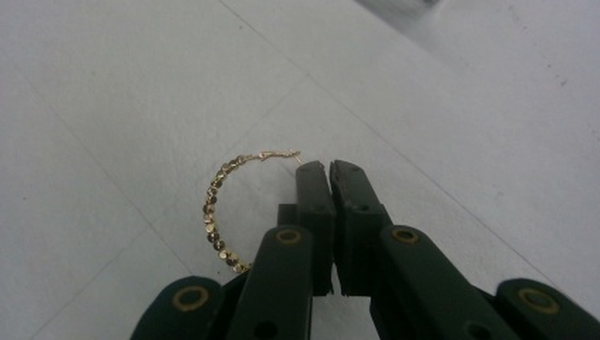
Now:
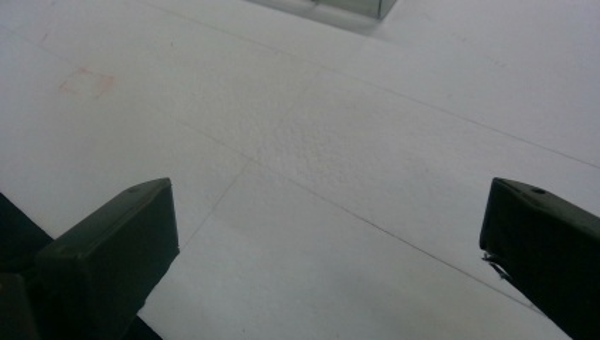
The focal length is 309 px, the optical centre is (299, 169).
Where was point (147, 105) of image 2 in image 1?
[19, 73]
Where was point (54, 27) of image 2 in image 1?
out of view
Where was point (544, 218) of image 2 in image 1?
on the gripper
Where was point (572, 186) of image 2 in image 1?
out of view
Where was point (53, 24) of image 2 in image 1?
out of view
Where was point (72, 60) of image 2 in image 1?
out of view
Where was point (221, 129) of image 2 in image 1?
[119, 152]
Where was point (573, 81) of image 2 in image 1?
out of view
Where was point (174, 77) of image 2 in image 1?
[72, 29]
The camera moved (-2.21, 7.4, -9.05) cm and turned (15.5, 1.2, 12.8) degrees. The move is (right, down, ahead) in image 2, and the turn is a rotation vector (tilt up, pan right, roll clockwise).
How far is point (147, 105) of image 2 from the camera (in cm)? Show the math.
Same point in image 1: (19, 73)
Lens distortion: small
Corrected for the turn = (19, 73) rotated by (-15.5, -1.2, -12.8) degrees = (7, 222)
Parallax in x = 7 - 147 = -140 px
Pixels from centre = 7 - 299 = -292 px
Depth = (focal length × move right - pixels from centre × move ahead) / parallax = (309 × (-2.21) - (-292) × (-9.05)) / (-140) = (-682.89 - 2642.6) / (-140) = -3325.49 / (-140) = 23.8 cm
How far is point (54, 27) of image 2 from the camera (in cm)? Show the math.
Same point in image 1: out of view, so can't triangulate
Estimated depth ≈ 29.9 cm
